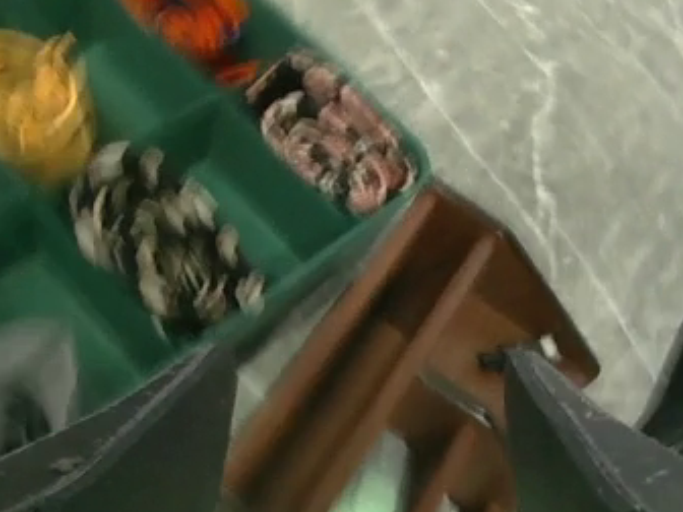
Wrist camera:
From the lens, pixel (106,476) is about 0.089 metres away.
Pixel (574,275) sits 0.551 metres from the camera.
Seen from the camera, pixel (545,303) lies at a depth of 0.387 metres.
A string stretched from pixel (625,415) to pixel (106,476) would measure 0.469 metres.
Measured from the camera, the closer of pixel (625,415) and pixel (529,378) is pixel (529,378).
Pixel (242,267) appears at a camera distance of 0.406 metres.
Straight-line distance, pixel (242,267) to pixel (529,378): 0.293 metres.
